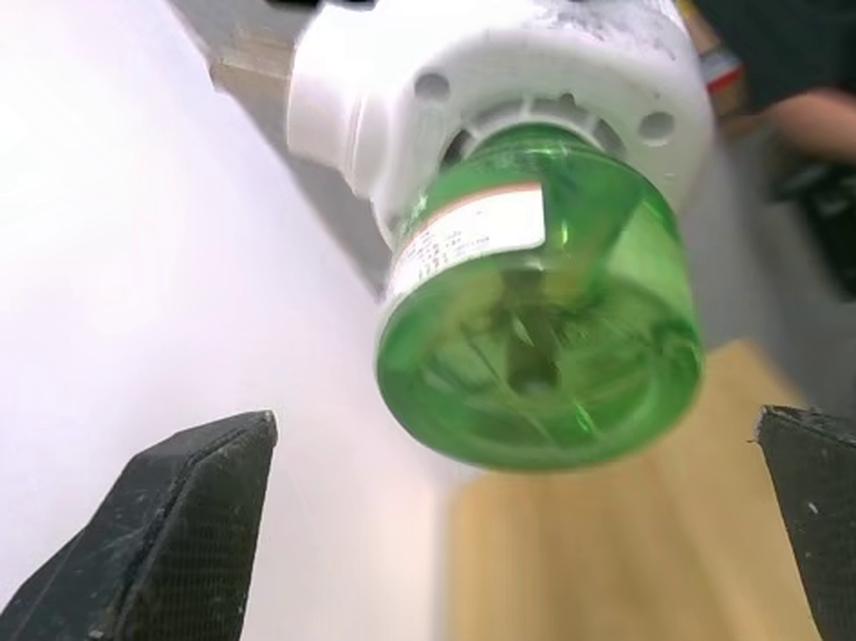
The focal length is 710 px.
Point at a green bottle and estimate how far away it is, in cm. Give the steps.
Position in the image: (539, 347)
Edges: (387, 297), (690, 297)
Size in pixels = 690 - 387 = 303 px
Real size ~ 4.2 cm
Depth = focal length * real size / size in pixels = 710 * 4.2 / 303 = 9.8 cm
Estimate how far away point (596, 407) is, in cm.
10.8
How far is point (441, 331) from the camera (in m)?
0.100
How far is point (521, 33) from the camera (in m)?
0.107
